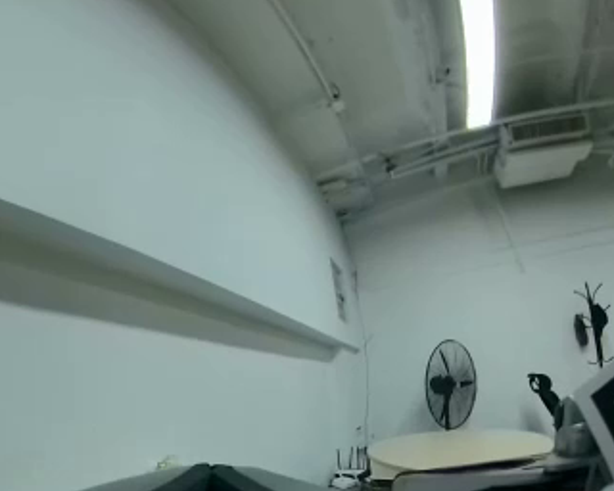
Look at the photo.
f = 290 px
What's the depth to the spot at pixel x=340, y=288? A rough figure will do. 262 cm.
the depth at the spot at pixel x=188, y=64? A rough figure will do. 128 cm.
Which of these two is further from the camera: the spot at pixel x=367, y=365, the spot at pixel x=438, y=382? The spot at pixel x=367, y=365.
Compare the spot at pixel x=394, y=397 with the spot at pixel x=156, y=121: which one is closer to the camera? The spot at pixel x=156, y=121.
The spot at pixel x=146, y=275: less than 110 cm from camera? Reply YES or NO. YES.
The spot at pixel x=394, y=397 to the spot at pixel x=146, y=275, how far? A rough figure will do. 255 cm.
